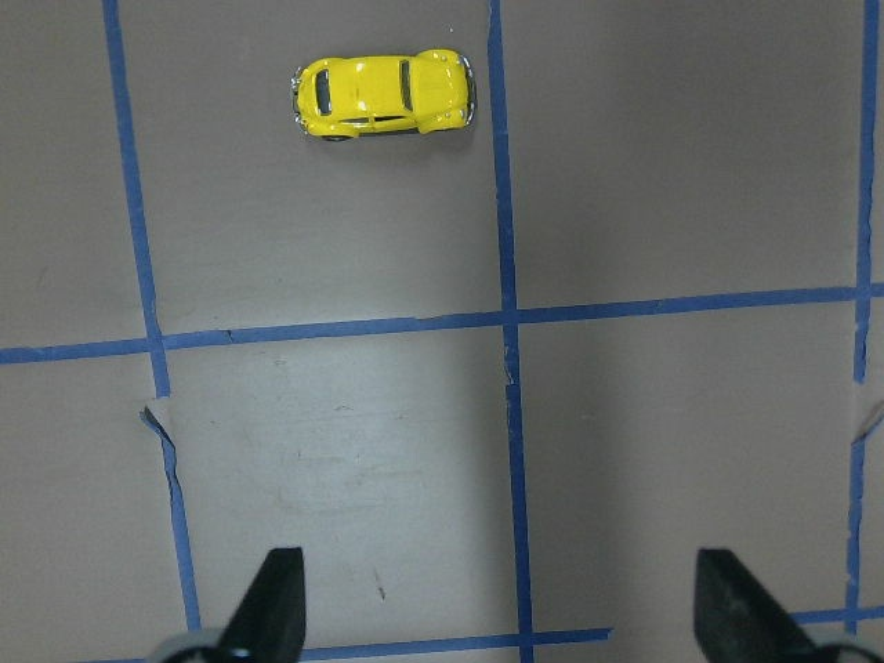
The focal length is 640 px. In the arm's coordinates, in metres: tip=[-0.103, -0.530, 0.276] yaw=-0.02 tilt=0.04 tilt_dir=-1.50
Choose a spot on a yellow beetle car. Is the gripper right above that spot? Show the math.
Yellow beetle car: at (346, 97)
Spot straight below the gripper: (462, 357)
Error right in the picture ≈ -0.071 m
Error up in the picture ≈ 0.168 m
Picture right, in the arm's axes = (cos(yaw), sin(yaw)) = (cos(-0.02), sin(-0.02)) = (1.000, -0.020)
Picture up, in the arm's axes = (-sin(yaw), cos(yaw)) = (0.020, 1.000)
Move = error right · picture right + error up · picture up = -0.071 · (1.000, -0.020) + 0.168 · (0.020, 1.000) = (-0.068, 0.169) m
New position = tip + move = (-0.103, -0.530) + (-0.068, 0.169) = (-0.171, -0.361) m
Length of the move = √((-0.068)² + 0.169²) = 0.182 m
Lined up (within 0.02 m)? 0.182 ≥ 0.02, so no
